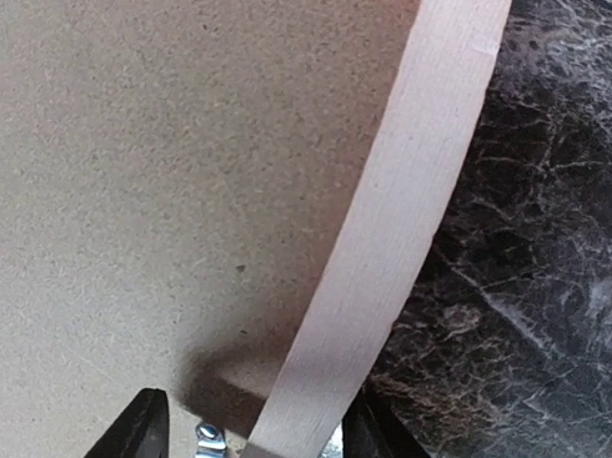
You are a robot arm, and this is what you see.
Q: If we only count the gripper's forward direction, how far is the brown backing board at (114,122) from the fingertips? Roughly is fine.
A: 4 centimeters.
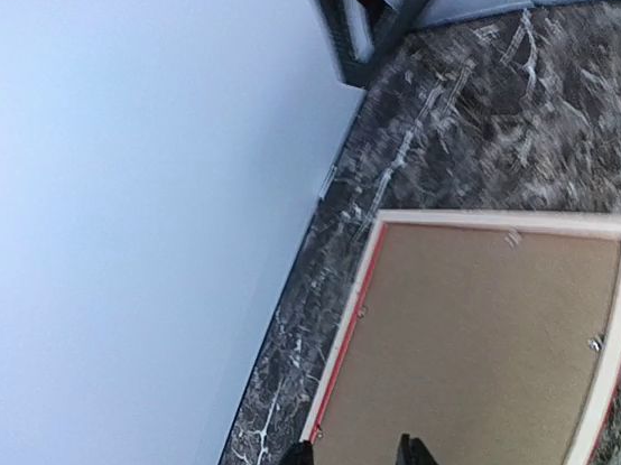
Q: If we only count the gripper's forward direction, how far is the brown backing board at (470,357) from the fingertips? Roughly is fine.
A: 23 centimeters.
